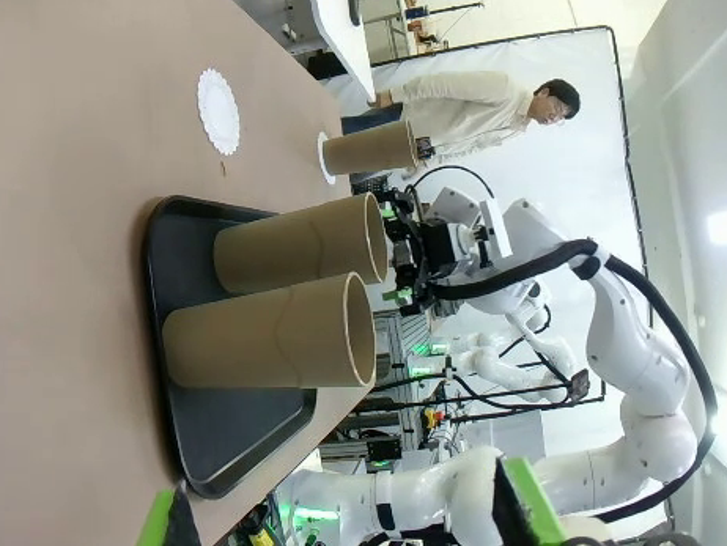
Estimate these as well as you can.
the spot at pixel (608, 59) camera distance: 324.8 cm
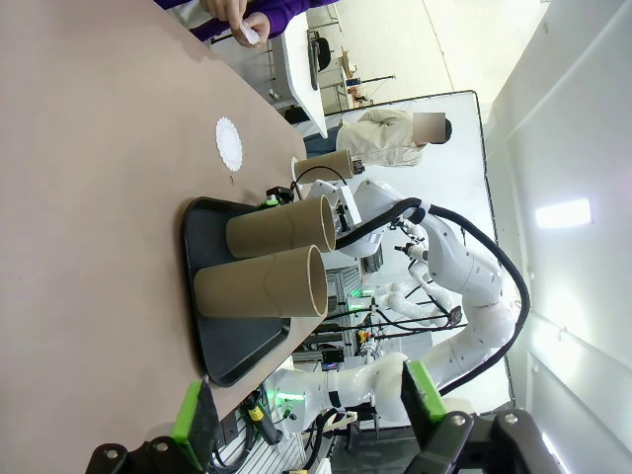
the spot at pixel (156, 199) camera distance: 38.8 cm
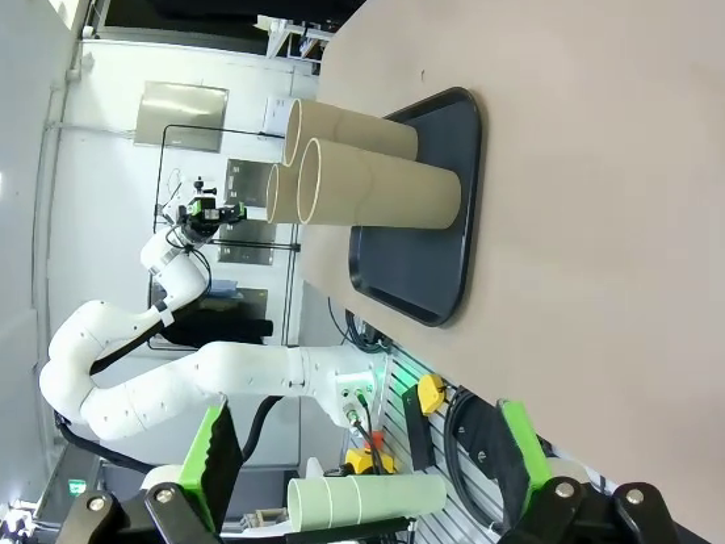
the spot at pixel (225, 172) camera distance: 414.1 cm
